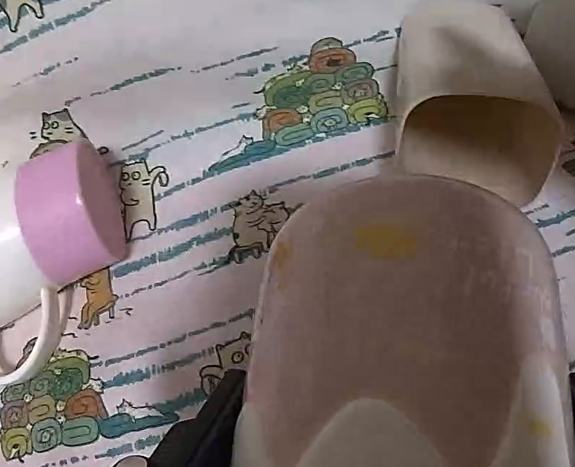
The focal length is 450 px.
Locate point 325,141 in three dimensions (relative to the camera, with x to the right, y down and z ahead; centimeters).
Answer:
(2.0, -5.2, 25.1)

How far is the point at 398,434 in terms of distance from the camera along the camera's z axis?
0.068m

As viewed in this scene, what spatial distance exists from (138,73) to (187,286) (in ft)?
0.360

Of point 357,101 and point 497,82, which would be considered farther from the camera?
point 357,101

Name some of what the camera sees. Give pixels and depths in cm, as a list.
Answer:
- cat-print tablecloth (172, 10): 19.6 cm

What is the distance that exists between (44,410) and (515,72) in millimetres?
262

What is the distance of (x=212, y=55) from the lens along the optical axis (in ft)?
0.713

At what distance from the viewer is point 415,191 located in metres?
0.095

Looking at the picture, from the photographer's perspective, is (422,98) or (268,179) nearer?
(422,98)

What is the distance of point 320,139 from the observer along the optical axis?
253mm

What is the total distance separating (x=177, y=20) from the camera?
200 mm

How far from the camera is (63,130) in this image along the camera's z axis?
0.225 meters

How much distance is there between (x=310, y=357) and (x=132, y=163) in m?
0.207

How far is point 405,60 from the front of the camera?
19.3cm

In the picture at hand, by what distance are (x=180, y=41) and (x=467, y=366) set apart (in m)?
0.201

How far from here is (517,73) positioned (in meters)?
0.158

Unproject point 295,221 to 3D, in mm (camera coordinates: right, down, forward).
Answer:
(2, -3, 107)
